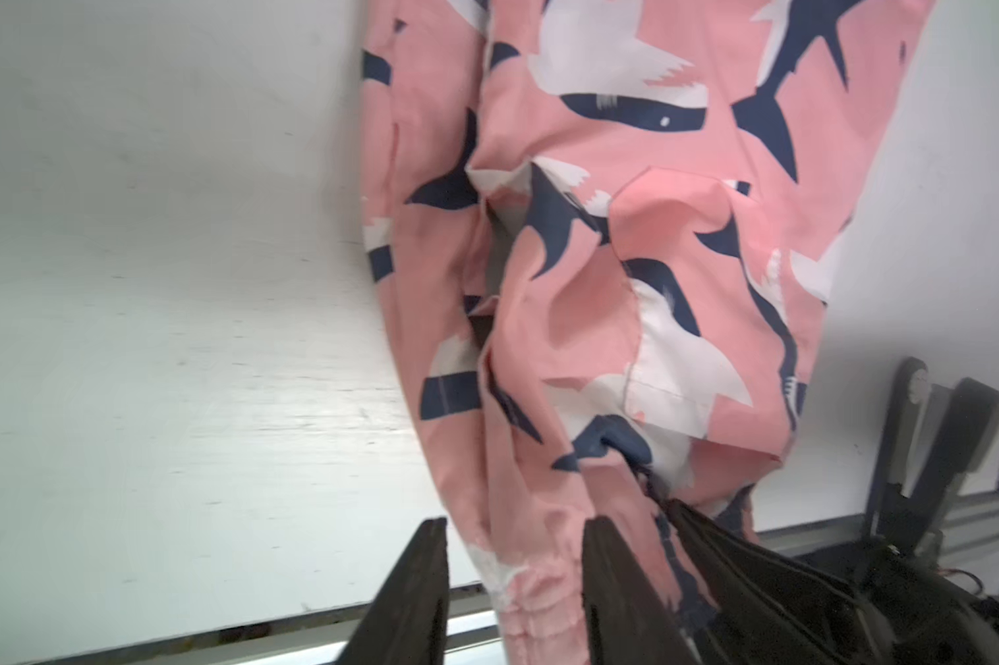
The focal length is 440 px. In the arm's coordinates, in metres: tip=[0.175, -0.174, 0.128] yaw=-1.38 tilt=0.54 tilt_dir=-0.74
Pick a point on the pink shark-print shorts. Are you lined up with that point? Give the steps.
Pink shark-print shorts: pixel (634, 66)
Going straight down, the gripper lands at: (427, 397)
Offset right in the image ≈ 0.110 m
Offset up in the image ≈ 0.130 m
Image right, in the arm's axes = (cos(yaw), sin(yaw)) = (cos(-1.38), sin(-1.38)) = (0.190, -0.982)
Image up, in the arm's axes = (-sin(yaw), cos(yaw)) = (0.982, 0.190)
Move = offset right × image right + offset up × image up = 0.110 × (0.190, -0.982) + 0.130 × (0.982, 0.190) = (0.149, -0.083) m
Goal = tip + move = (0.175, -0.174) + (0.149, -0.083) = (0.324, -0.257) m
Length of the move = √(0.149² + (-0.083)²) = 0.171 m
Lined up (within 0.02 m)? 0.171 ≥ 0.02, so no
